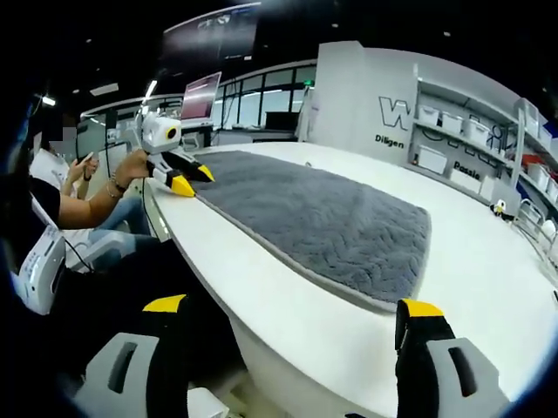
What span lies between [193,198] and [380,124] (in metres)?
2.886

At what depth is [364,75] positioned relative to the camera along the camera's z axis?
2.069m

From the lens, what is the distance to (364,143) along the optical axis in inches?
101.55

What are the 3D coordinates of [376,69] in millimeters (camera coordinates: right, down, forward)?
(1329, -2285, 1923)

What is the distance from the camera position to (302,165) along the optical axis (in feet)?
1.881

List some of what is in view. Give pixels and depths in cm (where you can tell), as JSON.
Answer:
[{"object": "table", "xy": [261, 287], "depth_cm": 14.4}, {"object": "seated person", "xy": [78, 170]}, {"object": "towel", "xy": [323, 218], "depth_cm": 25.2}, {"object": "monitor", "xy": [200, 94], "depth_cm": 66.8}]

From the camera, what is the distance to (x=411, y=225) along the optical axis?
0.847ft

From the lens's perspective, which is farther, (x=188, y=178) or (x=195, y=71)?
(x=195, y=71)

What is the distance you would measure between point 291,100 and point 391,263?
4.508 meters

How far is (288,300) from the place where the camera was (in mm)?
135

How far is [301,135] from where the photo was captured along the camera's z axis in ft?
9.018

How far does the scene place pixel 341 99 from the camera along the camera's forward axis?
2.447m

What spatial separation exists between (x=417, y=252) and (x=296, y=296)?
6.63 inches

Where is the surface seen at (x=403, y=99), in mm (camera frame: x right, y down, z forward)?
(1653, -1718, 1912)

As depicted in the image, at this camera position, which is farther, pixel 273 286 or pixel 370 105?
pixel 370 105

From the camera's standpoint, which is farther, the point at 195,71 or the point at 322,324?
the point at 195,71

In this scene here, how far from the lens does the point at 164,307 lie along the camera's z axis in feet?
0.247

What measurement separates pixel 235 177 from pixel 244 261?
266 mm
